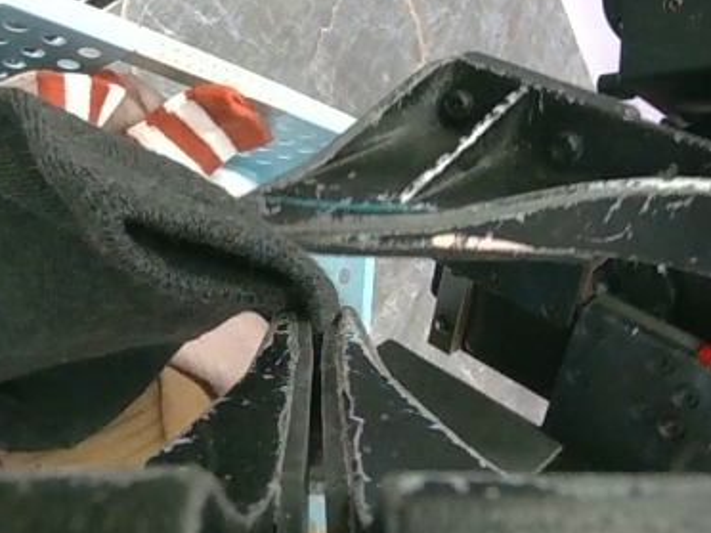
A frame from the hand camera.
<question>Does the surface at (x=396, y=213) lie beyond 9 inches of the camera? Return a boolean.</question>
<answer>false</answer>
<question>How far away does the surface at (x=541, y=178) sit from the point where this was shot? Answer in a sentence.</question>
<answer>The surface at (x=541, y=178) has a depth from the camera of 18.9 centimetres.</answer>
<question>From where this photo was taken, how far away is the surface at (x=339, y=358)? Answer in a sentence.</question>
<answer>The surface at (x=339, y=358) has a depth from the camera of 11.4 centimetres.</answer>
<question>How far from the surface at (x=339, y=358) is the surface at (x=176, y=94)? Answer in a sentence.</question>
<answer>Going straight from the surface at (x=176, y=94) to the surface at (x=339, y=358) covers 24.1 centimetres.</answer>
